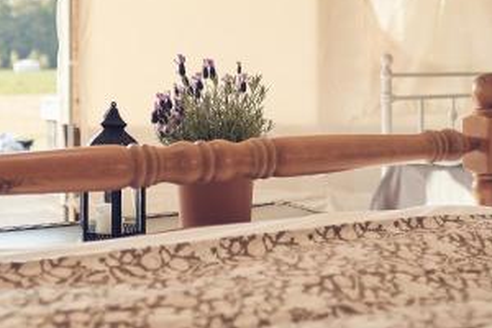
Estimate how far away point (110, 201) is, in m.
2.373
